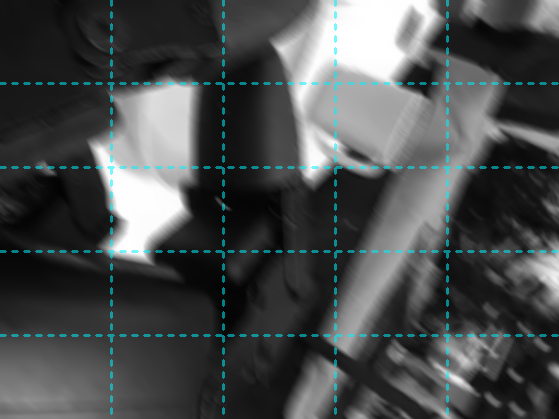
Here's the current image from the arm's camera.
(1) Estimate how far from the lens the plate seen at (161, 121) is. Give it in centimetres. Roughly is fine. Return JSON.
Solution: {"answer_cm": 34}
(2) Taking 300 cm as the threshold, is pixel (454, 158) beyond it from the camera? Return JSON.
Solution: {"answer": false}
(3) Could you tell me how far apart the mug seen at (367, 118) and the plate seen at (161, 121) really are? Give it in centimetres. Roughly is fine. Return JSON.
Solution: {"answer_cm": 27}
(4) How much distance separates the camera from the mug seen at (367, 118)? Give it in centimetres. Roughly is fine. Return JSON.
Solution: {"answer_cm": 56}
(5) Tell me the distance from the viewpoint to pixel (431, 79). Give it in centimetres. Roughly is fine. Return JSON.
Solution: {"answer_cm": 119}
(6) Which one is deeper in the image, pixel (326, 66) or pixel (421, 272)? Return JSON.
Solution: {"answer": "pixel (421, 272)"}
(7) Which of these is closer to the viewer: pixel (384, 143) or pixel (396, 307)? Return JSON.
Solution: {"answer": "pixel (384, 143)"}
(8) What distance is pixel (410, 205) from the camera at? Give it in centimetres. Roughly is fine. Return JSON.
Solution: {"answer_cm": 106}
